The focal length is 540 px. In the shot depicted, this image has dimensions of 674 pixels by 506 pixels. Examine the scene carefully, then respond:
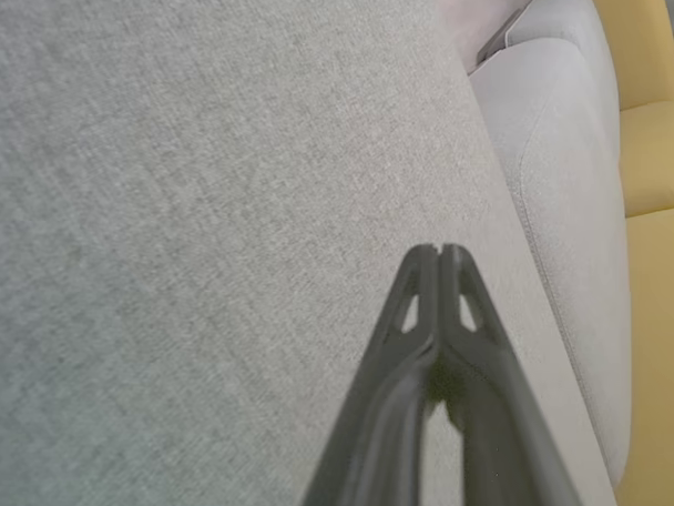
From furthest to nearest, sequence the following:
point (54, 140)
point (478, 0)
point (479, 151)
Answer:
point (478, 0) > point (479, 151) > point (54, 140)

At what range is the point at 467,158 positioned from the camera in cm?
31.5

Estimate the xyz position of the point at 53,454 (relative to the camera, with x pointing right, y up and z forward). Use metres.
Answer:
(-0.053, -0.038, 0.116)

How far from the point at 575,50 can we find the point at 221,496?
1.472 metres

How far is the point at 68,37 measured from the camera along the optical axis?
128mm

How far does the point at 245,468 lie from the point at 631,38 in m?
2.925

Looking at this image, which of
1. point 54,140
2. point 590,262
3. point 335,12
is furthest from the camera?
point 590,262

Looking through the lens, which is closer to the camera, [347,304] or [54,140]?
[54,140]

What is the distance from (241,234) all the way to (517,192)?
0.516 metres

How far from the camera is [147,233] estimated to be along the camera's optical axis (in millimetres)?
136

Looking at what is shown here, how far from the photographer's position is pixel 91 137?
0.129 metres

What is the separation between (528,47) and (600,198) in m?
0.558

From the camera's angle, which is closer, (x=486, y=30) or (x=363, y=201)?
(x=363, y=201)

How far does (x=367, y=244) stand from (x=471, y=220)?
0.112m

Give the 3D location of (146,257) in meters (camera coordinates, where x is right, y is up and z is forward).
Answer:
(-0.043, -0.001, 0.135)

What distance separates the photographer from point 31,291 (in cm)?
11.6

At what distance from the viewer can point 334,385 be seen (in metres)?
0.177

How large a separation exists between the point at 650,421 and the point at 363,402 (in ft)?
3.448

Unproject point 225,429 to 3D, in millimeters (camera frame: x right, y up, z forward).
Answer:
(-27, -44, 145)

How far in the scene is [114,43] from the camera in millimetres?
137

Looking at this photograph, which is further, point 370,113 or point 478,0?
point 478,0

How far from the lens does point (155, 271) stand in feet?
0.448

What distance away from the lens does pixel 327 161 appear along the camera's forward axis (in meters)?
0.194
